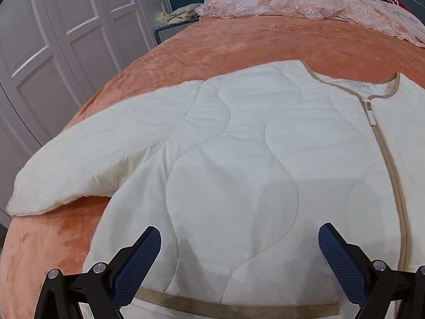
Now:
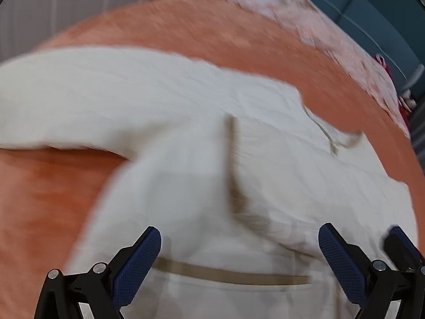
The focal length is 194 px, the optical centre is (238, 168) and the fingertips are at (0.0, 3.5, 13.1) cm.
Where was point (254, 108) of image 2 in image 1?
[239, 101]
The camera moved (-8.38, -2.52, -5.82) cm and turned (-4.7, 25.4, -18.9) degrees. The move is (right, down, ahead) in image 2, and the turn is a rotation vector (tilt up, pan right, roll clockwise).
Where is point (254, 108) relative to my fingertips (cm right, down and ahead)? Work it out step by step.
Match in image 1: (239, 101)
Lens distortion: small
Without the rotation = (239, 101) rotated by (4.7, -25.4, 18.9) degrees = (176, 66)
Parallax in x = 176 - 254 = -78 px
Pixels from centre = 176 - 238 = -62 px
Depth = (focal length · move right - pixels from centre · move ahead) / parallax = (194 · (-8.38) - (-62) · (-5.82)) / (-78) = (-1625.72 - 360.84) / (-78) = -1986.56 / (-78) = 25.5 cm
Right of the camera ≈ 2.2 cm
Down from the camera ≈ -8.2 cm
Offset = (right, down, depth) - fingertips = (2.2, -8.2, 25.5) - (0.0, 3.5, 13.1) = (2.2, -11.7, 12.4) cm
Would closing now pinch that exact spot? no
